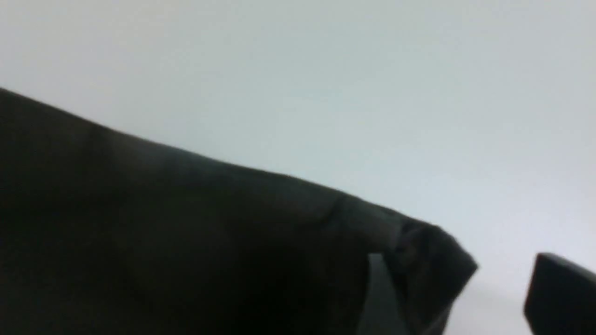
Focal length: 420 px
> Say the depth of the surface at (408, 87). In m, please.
Looks like 0.202m.
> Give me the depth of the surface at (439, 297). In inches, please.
7.6in.
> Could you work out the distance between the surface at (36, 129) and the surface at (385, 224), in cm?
Straight line: 16.1cm.
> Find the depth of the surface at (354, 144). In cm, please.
I'd estimate 19.9cm.
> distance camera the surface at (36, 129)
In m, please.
0.186m, roughly.
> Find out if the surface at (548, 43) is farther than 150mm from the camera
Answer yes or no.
Yes.
